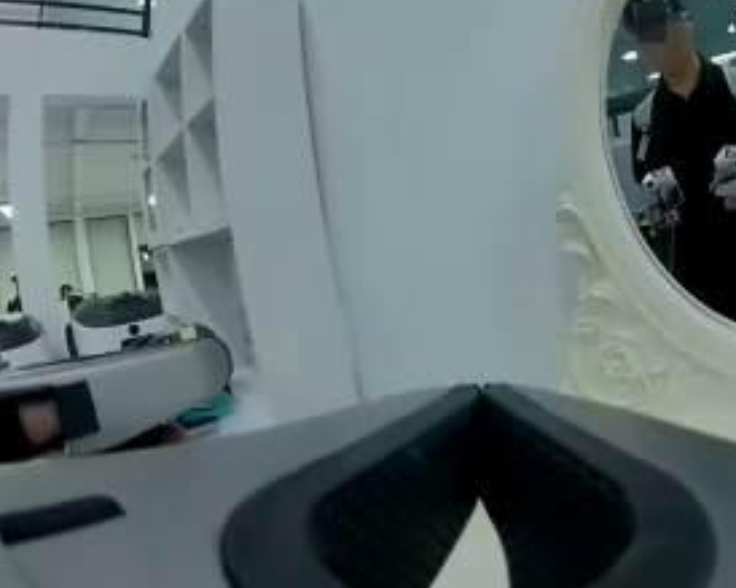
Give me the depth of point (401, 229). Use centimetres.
85.2
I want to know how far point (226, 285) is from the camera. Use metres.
1.649
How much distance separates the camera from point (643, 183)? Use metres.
0.435
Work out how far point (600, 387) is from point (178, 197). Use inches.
59.1
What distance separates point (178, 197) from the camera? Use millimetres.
1497
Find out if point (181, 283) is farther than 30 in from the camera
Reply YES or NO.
YES
